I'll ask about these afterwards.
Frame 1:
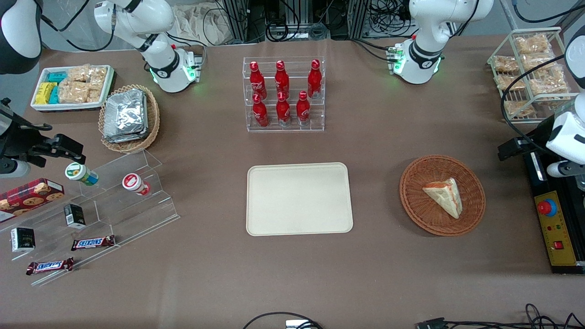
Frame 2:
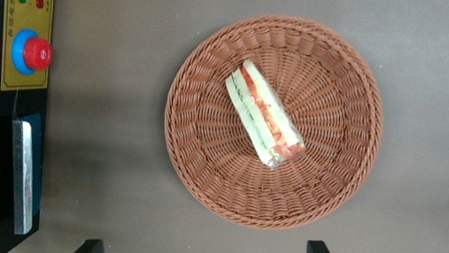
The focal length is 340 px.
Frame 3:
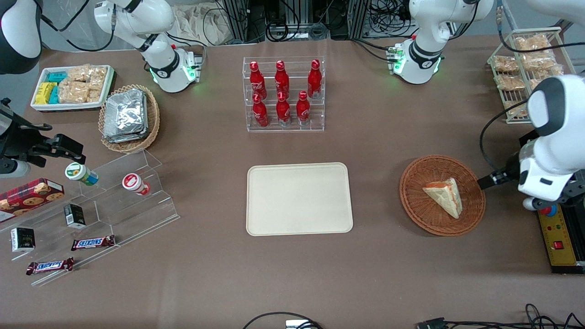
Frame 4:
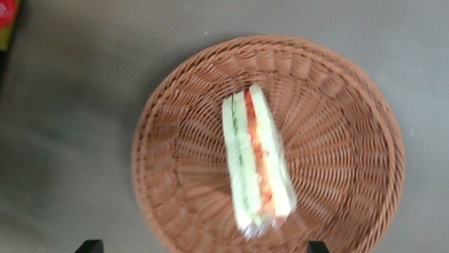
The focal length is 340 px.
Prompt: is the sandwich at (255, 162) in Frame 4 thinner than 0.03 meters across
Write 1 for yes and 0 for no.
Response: 0

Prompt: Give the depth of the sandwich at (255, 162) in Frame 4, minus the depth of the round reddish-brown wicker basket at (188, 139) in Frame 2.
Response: -0.178 meters

